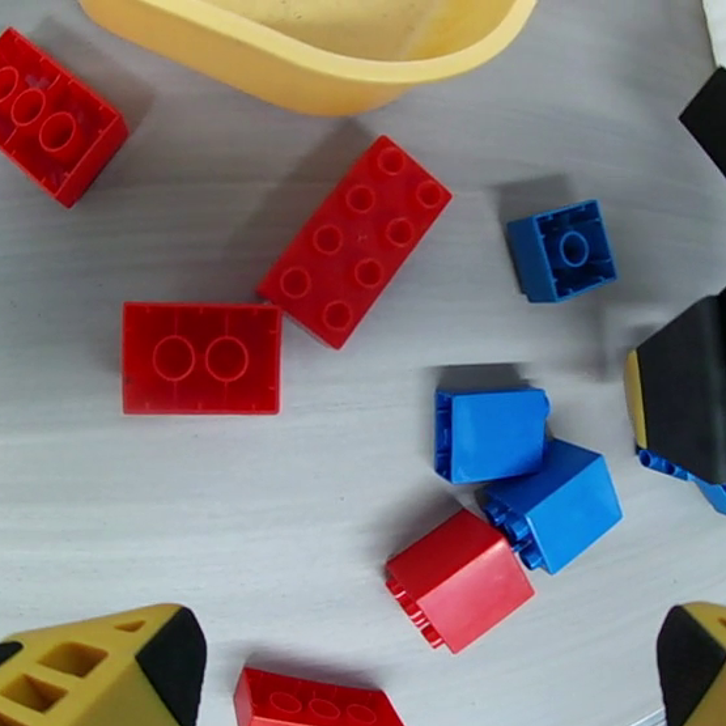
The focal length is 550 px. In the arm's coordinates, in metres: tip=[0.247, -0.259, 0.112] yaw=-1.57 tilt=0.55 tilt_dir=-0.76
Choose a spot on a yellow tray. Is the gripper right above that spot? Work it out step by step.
Yellow tray: at (304, 52)
Where the gripper would land: (301, 498)
Gap right in the picture ≈ -0.015 m
Gap up in the picture ≈ 0.122 m
Picture right, in the arm's axes = (cos(yaw), sin(yaw)) = (cos(-1.57), sin(-1.57)) = (0.001, -1.000)
Picture up, in the arm's axes = (-sin(yaw), cos(yaw)) = (1.000, 0.001)
Move = gap right · picture right + gap up · picture up = -0.015 · (0.001, -1.000) + 0.122 · (1.000, 0.001) = (0.122, 0.015) m
Goal = tip + move = (0.247, -0.259) + (0.122, 0.015) = (0.369, -0.244) m
Distance to move = √(0.122² + 0.015²) = 0.123 m
Lined up (within 0.02 m)? 0.123 ≥ 0.02, so no
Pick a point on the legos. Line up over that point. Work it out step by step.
Legos: at (353, 241)
Where the gripper would land: (301, 498)
Gap right in the picture ≈ 0.013 m
Gap up in the picture ≈ 0.085 m
Picture right, in the arm's axes = (cos(yaw), sin(yaw)) = (cos(-1.57), sin(-1.57)) = (0.001, -1.000)
Picture up, in the arm's axes = (-sin(yaw), cos(yaw)) = (1.000, 0.001)
Move = gap right · picture right + gap up · picture up = 0.013 · (0.001, -1.000) + 0.085 · (1.000, 0.001) = (0.085, -0.013) m
Goal = tip + move = (0.247, -0.259) + (0.085, -0.013) = (0.332, -0.272) m
Distance to move = √(0.085² + (-0.013)²) = 0.086 m
Lined up before the move (within 0.02 m)? 0.086 ≥ 0.02, so no
